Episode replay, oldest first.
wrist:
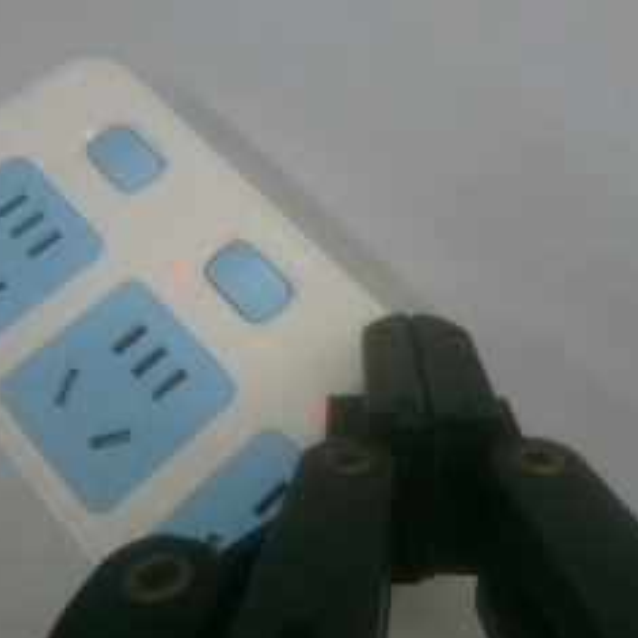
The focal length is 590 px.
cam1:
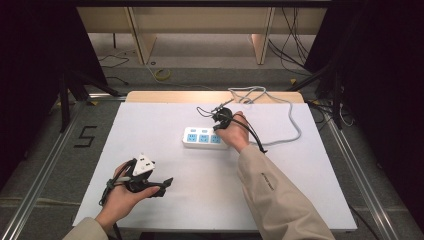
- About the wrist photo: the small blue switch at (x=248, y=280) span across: 1.2 cm
